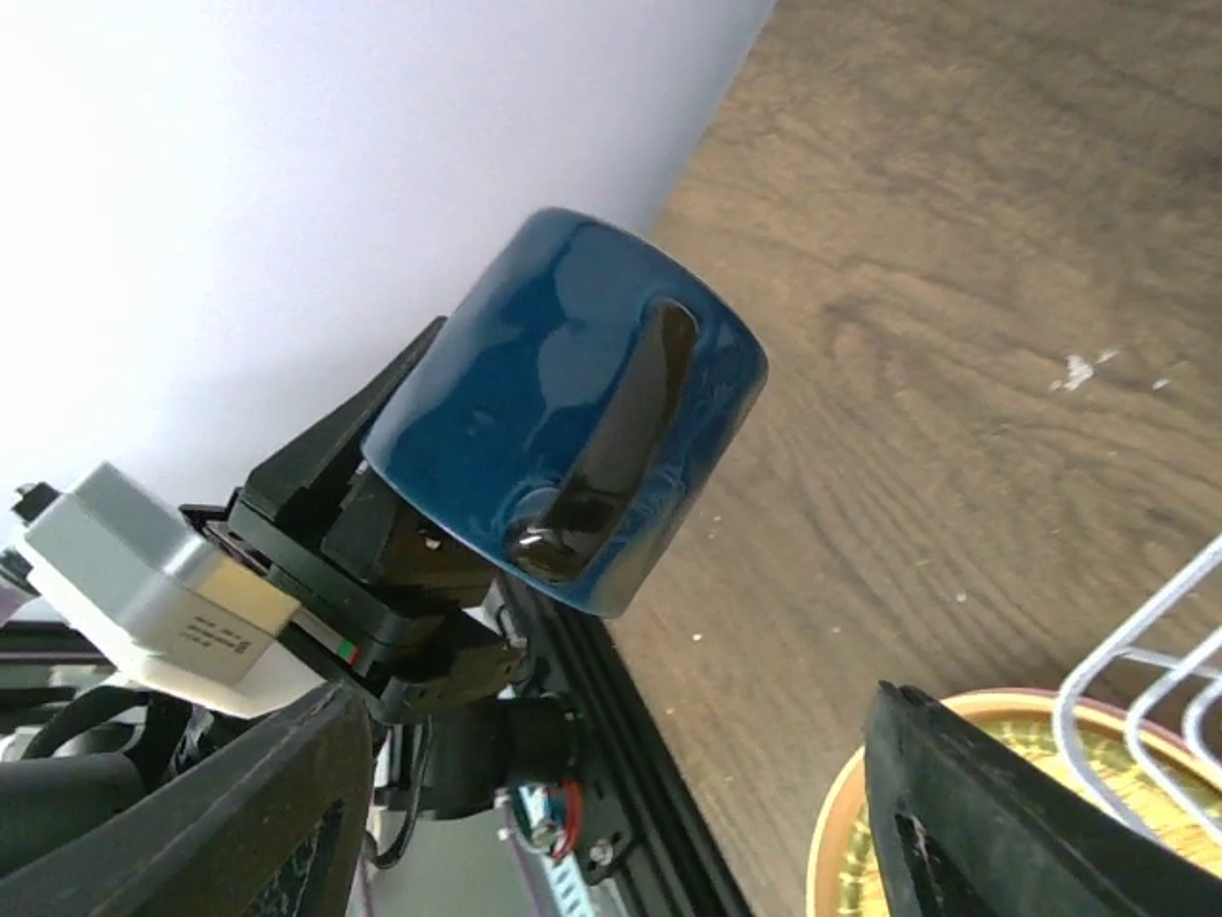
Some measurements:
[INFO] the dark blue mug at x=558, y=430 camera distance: 17.1 centimetres.
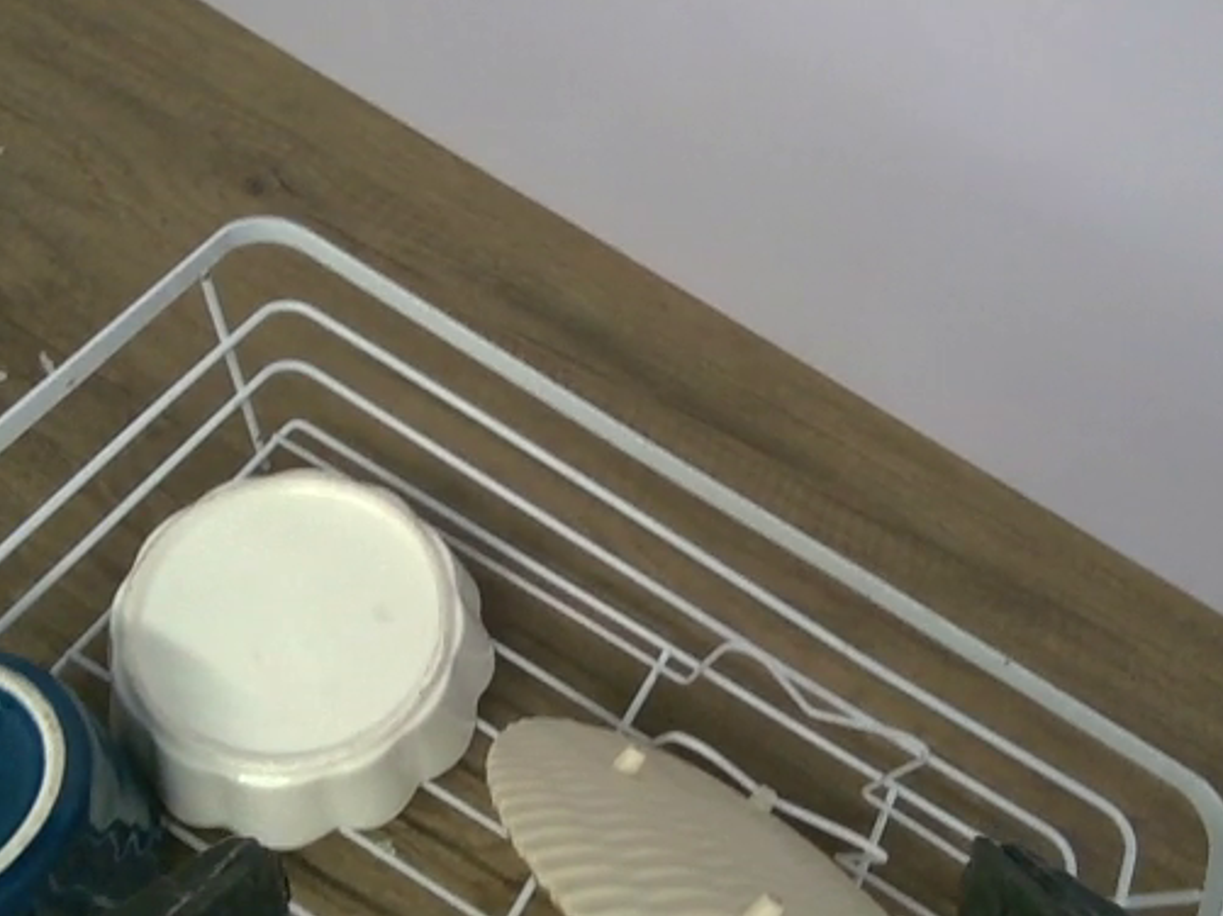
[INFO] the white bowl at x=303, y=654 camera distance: 32.3 centimetres.
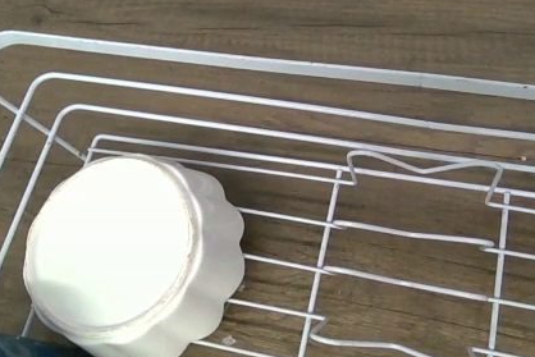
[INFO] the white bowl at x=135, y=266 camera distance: 29.0 centimetres.
